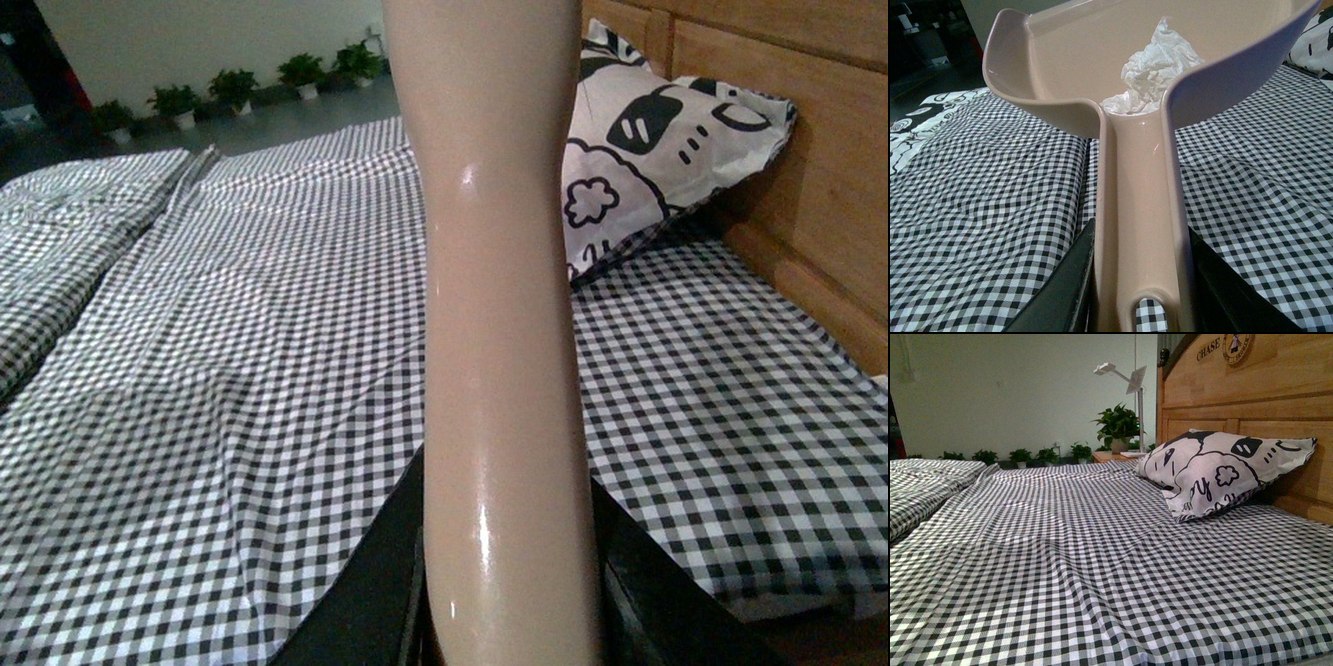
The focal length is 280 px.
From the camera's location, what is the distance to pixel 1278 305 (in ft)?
1.215

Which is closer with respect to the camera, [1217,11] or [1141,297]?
[1141,297]

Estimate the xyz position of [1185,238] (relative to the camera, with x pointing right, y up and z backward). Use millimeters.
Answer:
(22, -20, -80)

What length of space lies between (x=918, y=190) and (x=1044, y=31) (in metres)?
0.573

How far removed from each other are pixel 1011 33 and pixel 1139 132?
187 millimetres

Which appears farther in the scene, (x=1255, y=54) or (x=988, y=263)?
(x=988, y=263)

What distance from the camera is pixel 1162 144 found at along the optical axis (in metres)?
0.109

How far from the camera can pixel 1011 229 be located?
1.589 feet

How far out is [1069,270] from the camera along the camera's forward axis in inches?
2.85

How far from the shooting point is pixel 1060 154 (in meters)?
0.665

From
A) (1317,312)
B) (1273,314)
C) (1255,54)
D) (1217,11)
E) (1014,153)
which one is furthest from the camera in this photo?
(1014,153)

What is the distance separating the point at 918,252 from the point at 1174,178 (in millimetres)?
542

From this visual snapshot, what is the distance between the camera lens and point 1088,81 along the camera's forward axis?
0.730ft

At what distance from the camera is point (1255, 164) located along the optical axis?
60.8cm

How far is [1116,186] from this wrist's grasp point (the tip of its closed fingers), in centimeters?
1.7

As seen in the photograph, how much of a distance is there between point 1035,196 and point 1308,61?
983 millimetres

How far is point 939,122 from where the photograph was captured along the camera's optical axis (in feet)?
3.753

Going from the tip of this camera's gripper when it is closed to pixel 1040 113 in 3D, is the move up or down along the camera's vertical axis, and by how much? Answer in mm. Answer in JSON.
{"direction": "up", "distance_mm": 50}

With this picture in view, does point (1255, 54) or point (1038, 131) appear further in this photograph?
point (1038, 131)

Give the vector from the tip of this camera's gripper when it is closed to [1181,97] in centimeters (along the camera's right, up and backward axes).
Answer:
(2.1, 5.2, -1.5)

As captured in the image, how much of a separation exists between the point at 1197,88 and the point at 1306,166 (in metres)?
0.590

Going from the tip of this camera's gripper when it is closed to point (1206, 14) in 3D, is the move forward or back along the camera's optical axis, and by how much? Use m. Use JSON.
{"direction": "forward", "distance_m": 0.094}

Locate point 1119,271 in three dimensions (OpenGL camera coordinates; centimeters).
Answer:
(0.3, -3.2, -8.7)

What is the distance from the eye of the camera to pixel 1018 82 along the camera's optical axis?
0.222 meters

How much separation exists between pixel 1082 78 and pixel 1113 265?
0.177m

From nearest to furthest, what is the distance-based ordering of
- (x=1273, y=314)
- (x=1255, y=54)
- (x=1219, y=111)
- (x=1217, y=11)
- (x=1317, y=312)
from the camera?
(x=1273, y=314) < (x=1255, y=54) < (x=1219, y=111) < (x=1217, y=11) < (x=1317, y=312)

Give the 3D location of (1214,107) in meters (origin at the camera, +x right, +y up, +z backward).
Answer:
(0.049, 0.030, -0.132)
